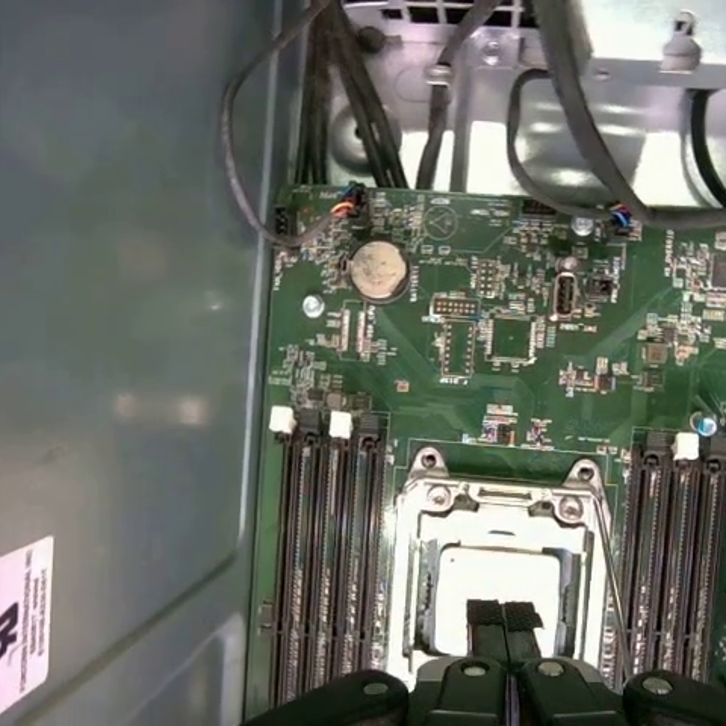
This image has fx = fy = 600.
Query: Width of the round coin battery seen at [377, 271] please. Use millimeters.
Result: 20 millimeters
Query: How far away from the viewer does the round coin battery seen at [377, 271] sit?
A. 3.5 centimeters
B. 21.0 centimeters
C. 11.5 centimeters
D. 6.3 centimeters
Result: B. 21.0 centimeters
